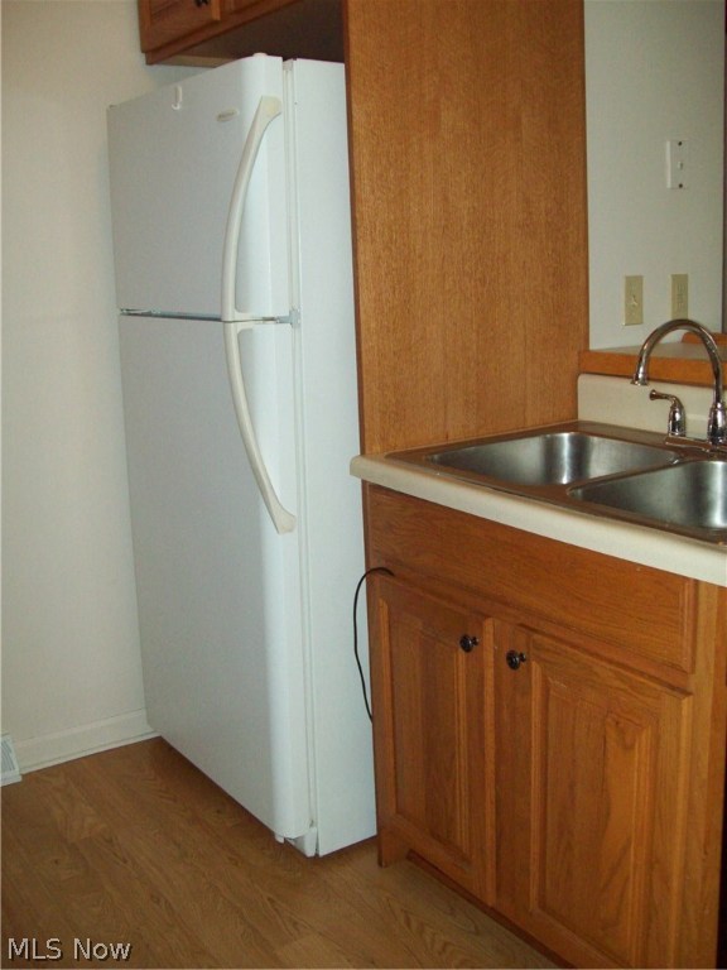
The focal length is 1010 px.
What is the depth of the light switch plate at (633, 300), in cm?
239.7
